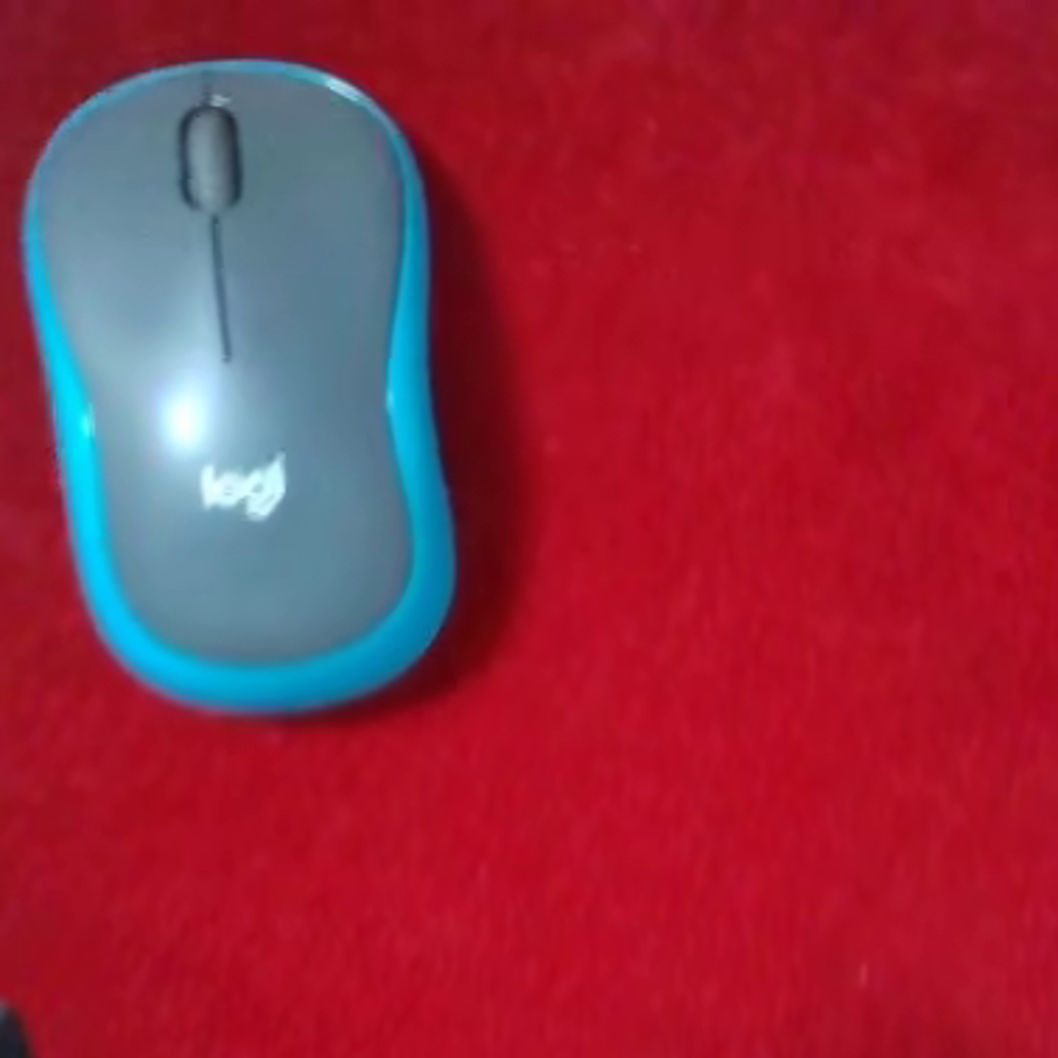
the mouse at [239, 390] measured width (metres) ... 0.05
